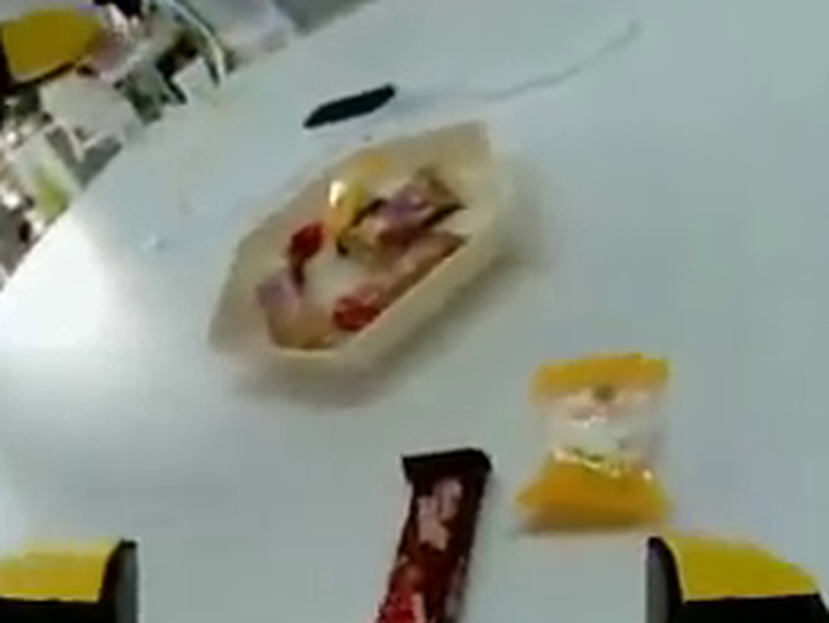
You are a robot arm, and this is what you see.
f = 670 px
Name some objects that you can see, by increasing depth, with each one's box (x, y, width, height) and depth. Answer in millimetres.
- yellow snack packet: [518, 356, 152, 178]; 223 mm
- beige paper tray: [210, 124, 305, 248]; 431 mm

